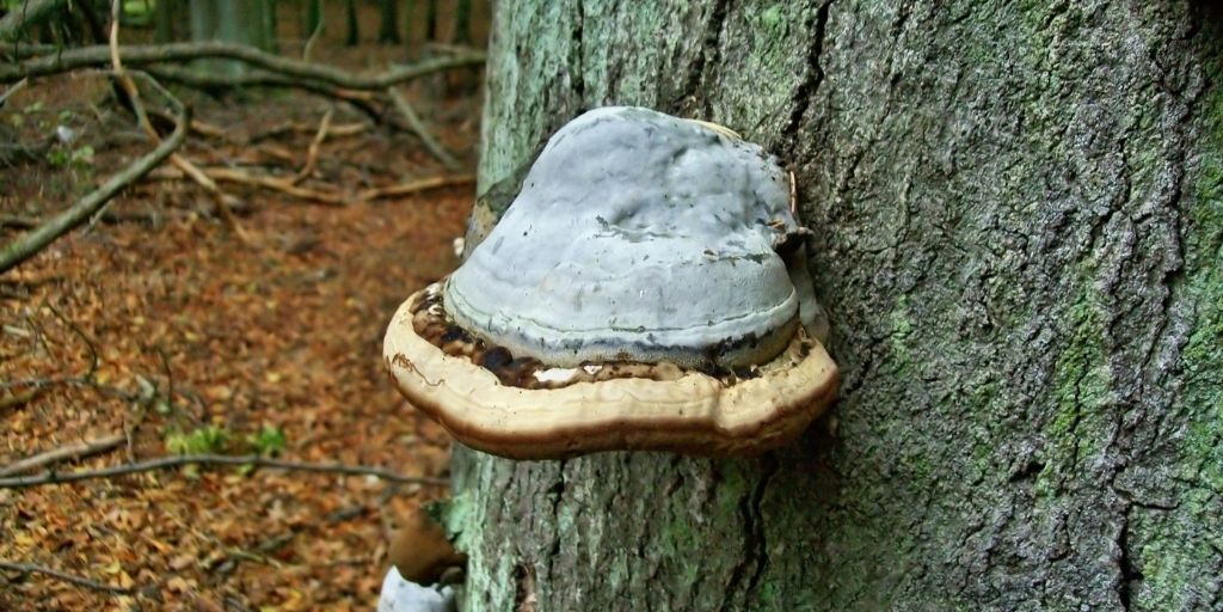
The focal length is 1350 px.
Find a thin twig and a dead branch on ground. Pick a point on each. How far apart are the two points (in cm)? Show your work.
Thin twig: at (274, 185), depth ~ 342.7 cm
Dead branch on ground: at (416, 187), depth ~ 379.2 cm
Offset across the image ~ 30.9 cm
Depth offset = 379.2 - 342.7 = 36.5 cm
Distance = sqrt(offset across the image**2 + depth offset**2) = sqrt(30.9**2 + 36.5**2) = 47.8 cm
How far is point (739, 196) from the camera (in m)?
1.604
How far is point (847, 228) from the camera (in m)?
1.635
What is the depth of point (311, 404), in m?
2.779
